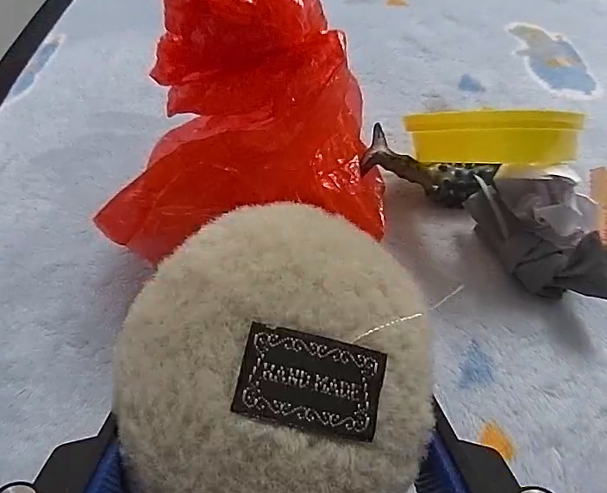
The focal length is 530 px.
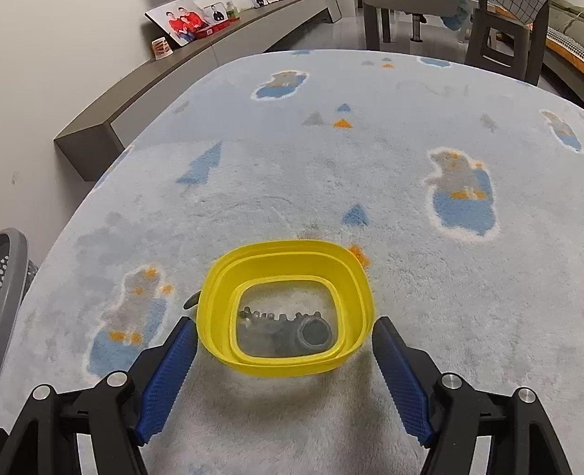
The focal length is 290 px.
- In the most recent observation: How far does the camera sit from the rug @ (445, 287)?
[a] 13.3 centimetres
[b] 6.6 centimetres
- a
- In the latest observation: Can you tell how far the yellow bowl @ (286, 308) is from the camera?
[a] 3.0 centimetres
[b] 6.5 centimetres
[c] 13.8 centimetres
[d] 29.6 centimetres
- c
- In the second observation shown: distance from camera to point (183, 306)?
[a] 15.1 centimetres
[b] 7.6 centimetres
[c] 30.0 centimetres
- a
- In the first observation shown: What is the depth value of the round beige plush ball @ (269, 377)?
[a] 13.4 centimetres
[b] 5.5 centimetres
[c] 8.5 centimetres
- c
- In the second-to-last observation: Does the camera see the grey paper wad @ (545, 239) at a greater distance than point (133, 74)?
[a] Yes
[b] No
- b
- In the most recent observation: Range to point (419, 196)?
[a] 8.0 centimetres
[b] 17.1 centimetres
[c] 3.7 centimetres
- b
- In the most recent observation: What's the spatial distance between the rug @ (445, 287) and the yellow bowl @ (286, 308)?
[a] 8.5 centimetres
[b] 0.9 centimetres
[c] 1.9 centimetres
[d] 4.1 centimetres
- a
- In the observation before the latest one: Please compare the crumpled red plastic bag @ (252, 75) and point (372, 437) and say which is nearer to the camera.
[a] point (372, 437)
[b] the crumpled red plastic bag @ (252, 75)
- a
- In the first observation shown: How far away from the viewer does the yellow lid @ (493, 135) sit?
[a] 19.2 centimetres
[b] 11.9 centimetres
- a
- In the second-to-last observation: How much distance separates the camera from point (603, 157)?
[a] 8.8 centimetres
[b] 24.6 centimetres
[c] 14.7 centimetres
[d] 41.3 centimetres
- b
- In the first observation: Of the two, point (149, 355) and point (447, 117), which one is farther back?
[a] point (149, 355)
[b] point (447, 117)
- b
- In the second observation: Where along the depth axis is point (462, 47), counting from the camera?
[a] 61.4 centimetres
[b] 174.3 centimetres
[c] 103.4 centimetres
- b
